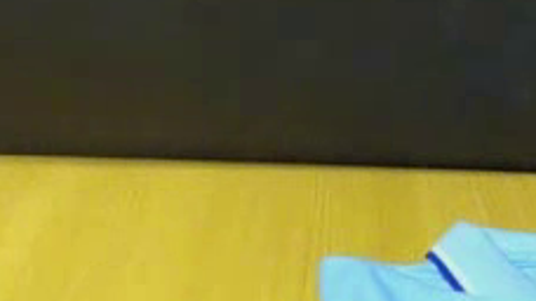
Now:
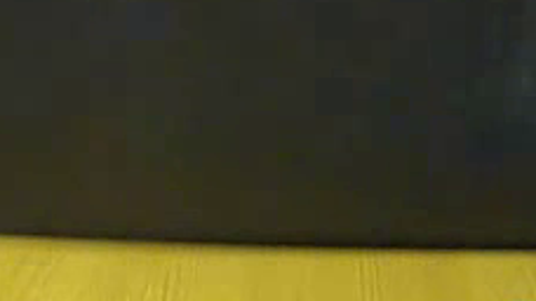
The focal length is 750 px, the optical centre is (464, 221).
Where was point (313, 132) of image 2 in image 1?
[274, 53]
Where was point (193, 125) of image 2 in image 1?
[168, 47]
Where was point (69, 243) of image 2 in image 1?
[54, 161]
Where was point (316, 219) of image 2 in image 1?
[277, 137]
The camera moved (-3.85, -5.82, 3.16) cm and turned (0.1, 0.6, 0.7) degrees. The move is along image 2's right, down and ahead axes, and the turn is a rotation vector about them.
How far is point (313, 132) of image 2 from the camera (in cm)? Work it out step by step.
Same point in image 1: (274, 53)
Lens distortion: too large to triangulate
Depth ≈ 40.5 cm
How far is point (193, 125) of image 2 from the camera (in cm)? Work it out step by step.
Same point in image 1: (168, 47)
Lens distortion: too large to triangulate
Depth ≈ 39.0 cm
